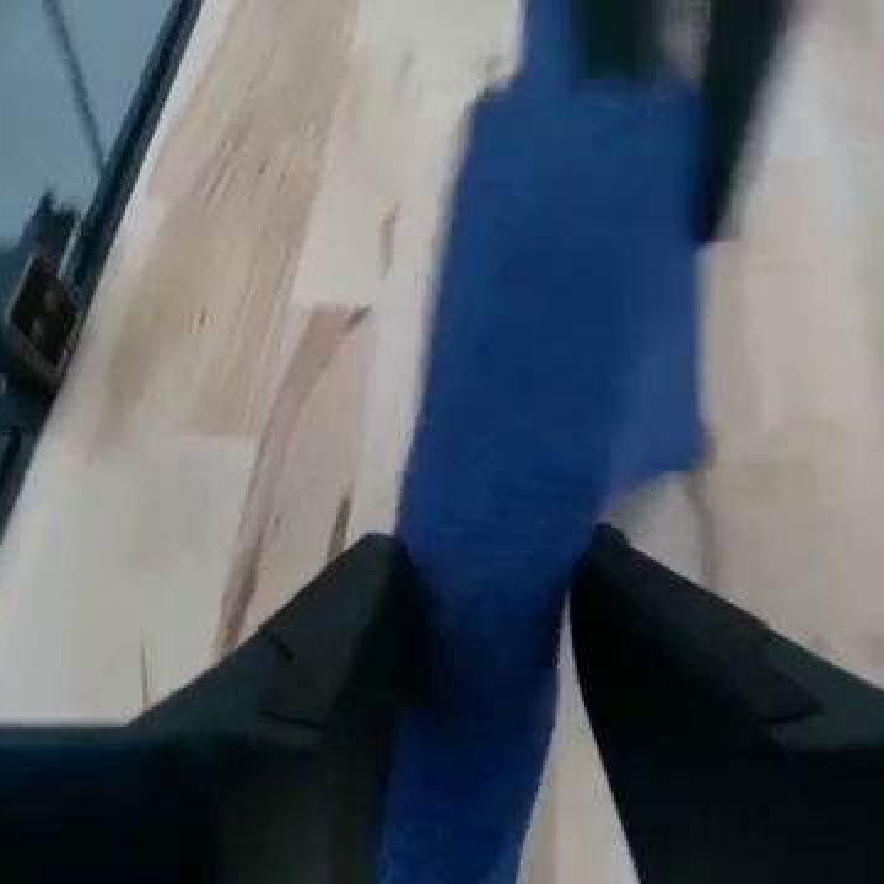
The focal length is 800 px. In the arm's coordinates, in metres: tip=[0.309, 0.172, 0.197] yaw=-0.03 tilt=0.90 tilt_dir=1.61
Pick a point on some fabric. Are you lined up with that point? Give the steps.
Fabric: at (558, 406)
Going straight down, the gripper lands at: (487, 571)
Error right in the image ≈ 0.008 m
Error up in the image ≈ 0.007 m
Image right, in the arm's axes = (cos(yaw), sin(yaw)) = (cos(-0.03), sin(-0.03)) = (1.000, -0.030)
Image up, in the arm's axes = (-sin(yaw), cos(yaw)) = (0.030, 1.000)
Move = error right * image right + error up * image up = 0.008 * (1.000, -0.030) + 0.007 * (0.030, 1.000) = (0.008, 0.007) m
New position = tip + move = (0.309, 0.172) + (0.008, 0.007) = (0.317, 0.179) m
Length of the move = sqrt(0.008^2 + 0.007^2) = 0.011 m
Lined up (within 0.02 m)? 0.011 < 0.02, so yes
